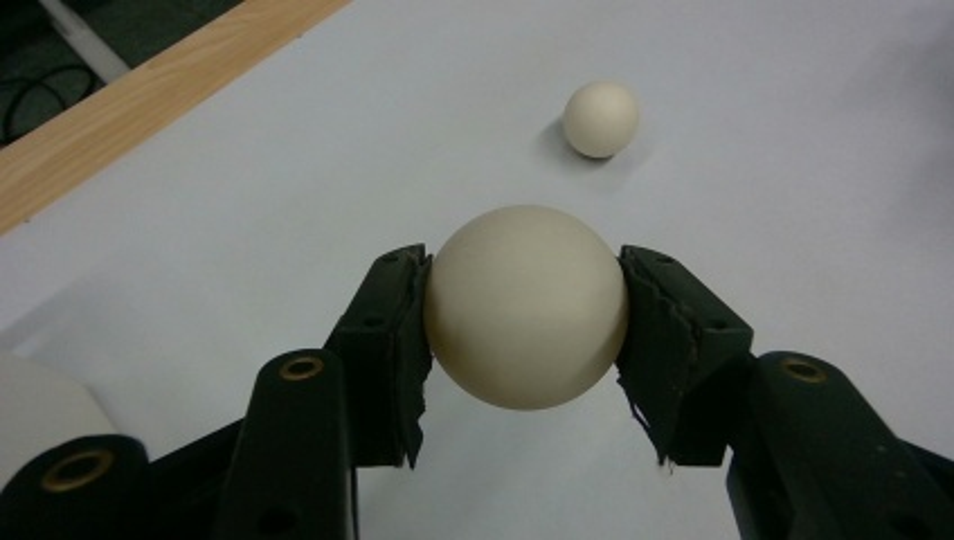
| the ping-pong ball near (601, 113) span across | 3.8 centimeters |
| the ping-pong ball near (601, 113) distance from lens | 24.9 centimeters |
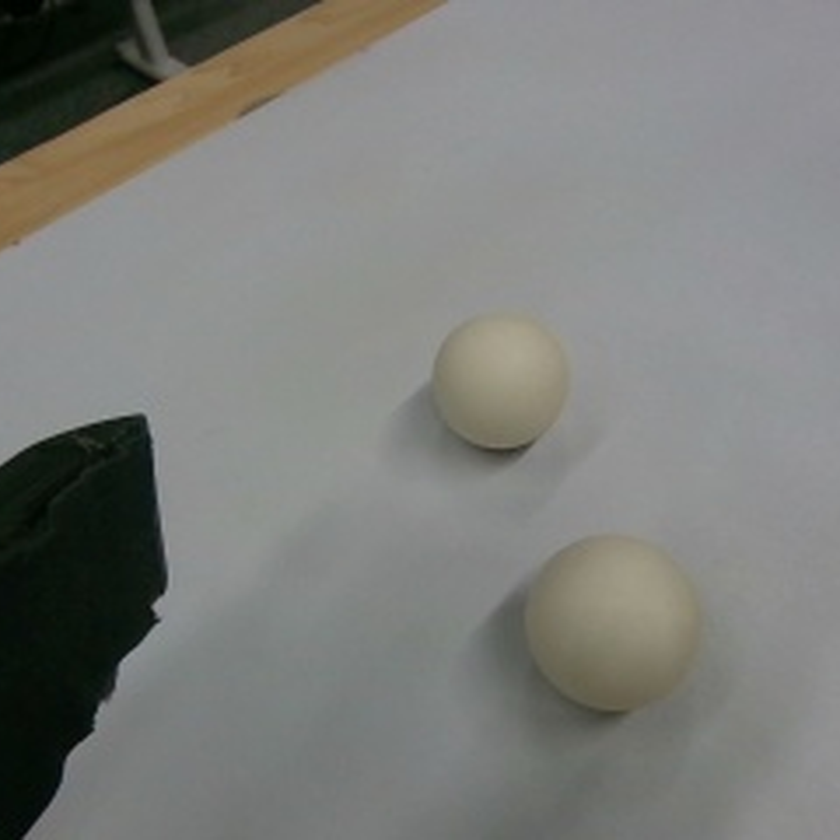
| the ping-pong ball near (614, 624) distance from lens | 16.1 centimeters |
